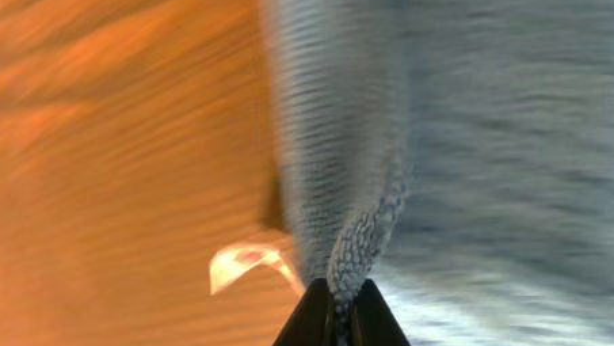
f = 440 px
depth of the point at (407,22): 9.8 cm
estimated 3D distance, the point at (307,71) to the point at (148,204): 6.8 cm
range offset the point at (113,234) behind the point at (256,57): 3.6 cm
foreground pick, the point at (262,41) vs the point at (148,204): the point at (262,41)
viewer distance to the point at (42,71): 14.7 cm
distance the point at (407,22) to the point at (42,71): 11.9 cm
measured depth of the point at (307,71): 11.1 cm
